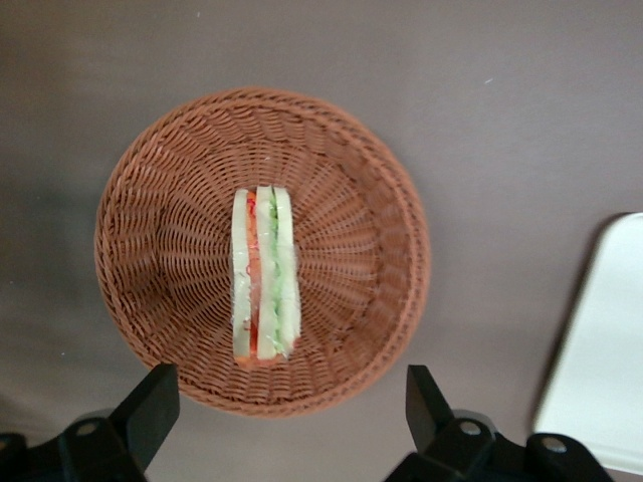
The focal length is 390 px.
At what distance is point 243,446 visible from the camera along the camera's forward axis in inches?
17.18

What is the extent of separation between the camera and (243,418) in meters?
0.428

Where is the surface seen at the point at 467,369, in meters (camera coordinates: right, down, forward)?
(0.149, 0.128, 0.404)

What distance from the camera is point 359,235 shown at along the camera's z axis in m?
0.369

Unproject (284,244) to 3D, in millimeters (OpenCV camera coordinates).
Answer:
(-32, -1, 320)

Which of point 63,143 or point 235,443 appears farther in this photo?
point 235,443

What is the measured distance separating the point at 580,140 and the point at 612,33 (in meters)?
0.089

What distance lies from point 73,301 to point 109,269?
0.106 metres

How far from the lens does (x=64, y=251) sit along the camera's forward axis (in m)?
0.399

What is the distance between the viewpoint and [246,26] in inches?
13.71

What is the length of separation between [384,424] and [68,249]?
0.380 meters

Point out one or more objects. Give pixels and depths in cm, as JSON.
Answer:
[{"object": "basket", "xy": [353, 182], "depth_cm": 36.0}]

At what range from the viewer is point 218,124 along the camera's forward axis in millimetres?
330

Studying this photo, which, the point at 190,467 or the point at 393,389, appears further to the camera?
the point at 190,467

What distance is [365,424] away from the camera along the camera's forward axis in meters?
0.423

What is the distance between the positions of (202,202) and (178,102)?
3.77 inches

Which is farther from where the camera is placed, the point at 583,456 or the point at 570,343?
the point at 570,343

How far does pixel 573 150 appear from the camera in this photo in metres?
0.355
